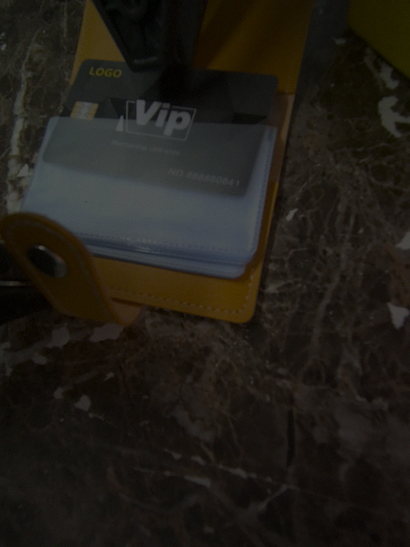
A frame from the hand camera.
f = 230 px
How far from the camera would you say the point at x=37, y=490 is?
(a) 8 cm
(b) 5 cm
a
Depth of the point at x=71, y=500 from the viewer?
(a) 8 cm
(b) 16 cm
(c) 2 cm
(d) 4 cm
a
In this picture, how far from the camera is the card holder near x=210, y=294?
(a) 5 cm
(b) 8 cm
b
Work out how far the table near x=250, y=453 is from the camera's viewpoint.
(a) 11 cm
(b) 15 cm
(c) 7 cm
c
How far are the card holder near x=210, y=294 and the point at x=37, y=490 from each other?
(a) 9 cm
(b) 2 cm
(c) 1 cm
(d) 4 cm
a
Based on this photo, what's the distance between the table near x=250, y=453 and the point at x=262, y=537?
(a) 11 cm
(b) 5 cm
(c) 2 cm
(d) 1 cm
c
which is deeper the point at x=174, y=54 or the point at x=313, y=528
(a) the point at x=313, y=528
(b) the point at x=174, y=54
b
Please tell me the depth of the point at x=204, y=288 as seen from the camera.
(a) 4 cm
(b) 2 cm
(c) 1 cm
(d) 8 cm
d
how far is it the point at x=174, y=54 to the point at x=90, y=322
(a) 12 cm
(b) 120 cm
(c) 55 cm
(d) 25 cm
a
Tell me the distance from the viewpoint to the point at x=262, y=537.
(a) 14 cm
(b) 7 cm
b
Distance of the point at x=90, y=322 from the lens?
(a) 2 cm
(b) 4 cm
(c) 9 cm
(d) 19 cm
c
